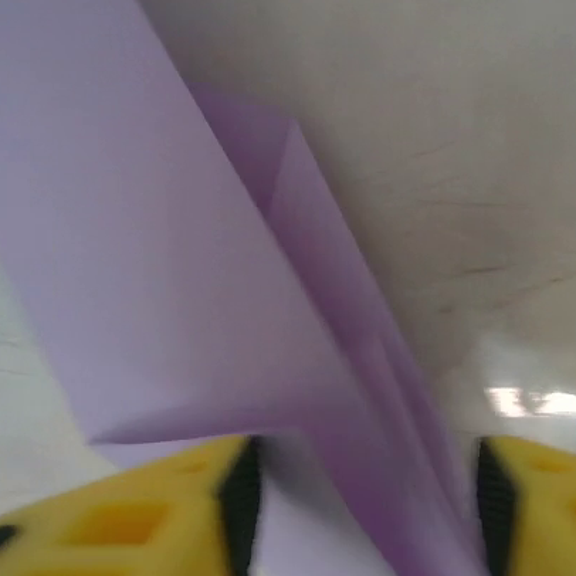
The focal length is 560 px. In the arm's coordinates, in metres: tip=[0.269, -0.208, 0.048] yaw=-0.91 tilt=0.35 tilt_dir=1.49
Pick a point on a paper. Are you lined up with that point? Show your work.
Paper: at (173, 281)
Spot straight below the gripper: (397, 397)
Error right in the image ≈ -0.055 m
Error up in the image ≈ 0.020 m
Image right, in the arm's axes = (cos(yaw), sin(yaw)) = (cos(-0.91), sin(-0.91)) = (0.614, -0.790)
Image up, in the arm's axes = (-sin(yaw), cos(yaw)) = (0.790, 0.614)
Move = error right × image right + error up × image up = -0.055 × (0.614, -0.790) + 0.020 × (0.790, 0.614) = (-0.018, 0.056) m
New position = tip + move = (0.269, -0.208) + (-0.018, 0.056) = (0.251, -0.152) m
Distance to move = √((-0.018)² + 0.056²) = 0.059 m
Lined up (within 0.02 m)? 0.059 ≥ 0.02, so no
